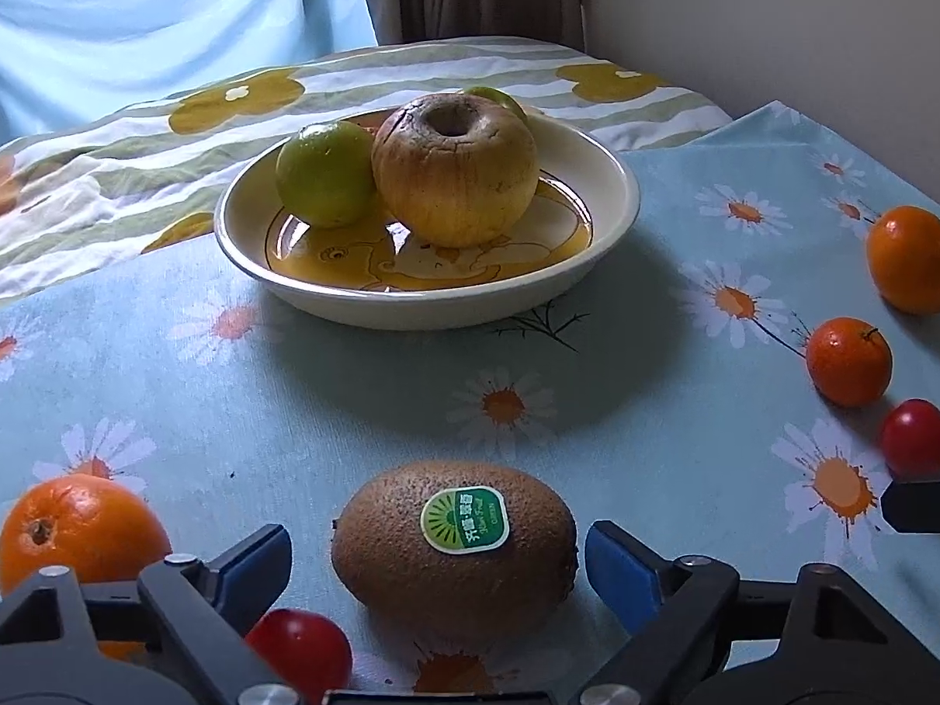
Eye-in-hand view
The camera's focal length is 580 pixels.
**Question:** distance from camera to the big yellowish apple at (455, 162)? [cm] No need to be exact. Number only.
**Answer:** 21

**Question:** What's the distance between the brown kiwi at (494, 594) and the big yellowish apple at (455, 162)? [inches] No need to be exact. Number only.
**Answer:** 6

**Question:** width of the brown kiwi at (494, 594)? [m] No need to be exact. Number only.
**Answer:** 0.06

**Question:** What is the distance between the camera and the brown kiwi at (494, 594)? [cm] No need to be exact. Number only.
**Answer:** 12

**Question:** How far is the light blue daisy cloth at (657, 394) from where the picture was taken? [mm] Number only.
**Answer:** 204

